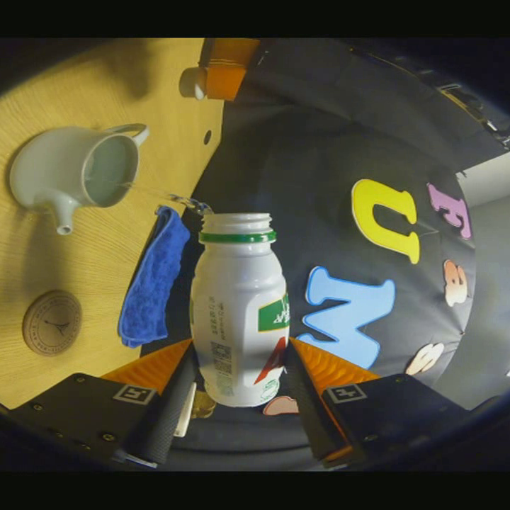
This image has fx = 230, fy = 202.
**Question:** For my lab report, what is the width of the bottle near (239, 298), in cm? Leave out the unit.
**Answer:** 5.1

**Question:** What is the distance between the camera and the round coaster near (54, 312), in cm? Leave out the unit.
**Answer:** 16.4

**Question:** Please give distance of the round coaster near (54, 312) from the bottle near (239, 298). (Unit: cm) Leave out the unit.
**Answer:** 17.9

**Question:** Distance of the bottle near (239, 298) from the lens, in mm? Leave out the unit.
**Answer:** 105

